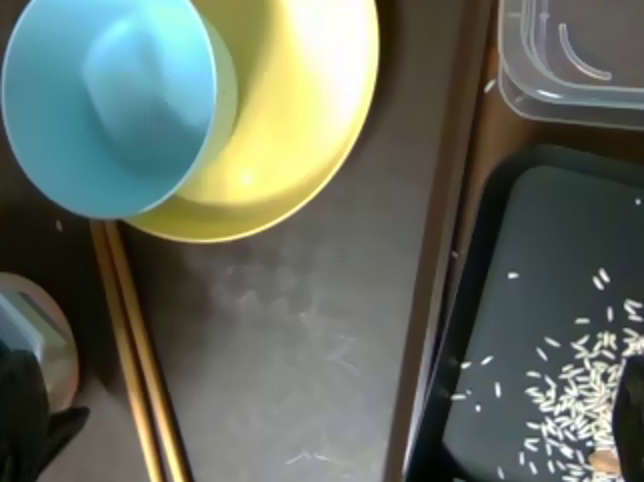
Which side of the frame, right or left, is free of the light blue bowl @ column 115, row 87? Format: JSON
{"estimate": "right"}
Where would you grab the light blue bowl @ column 115, row 87, its left or right side, to pull it in toward the middle of the image? Format: JSON
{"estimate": "right"}
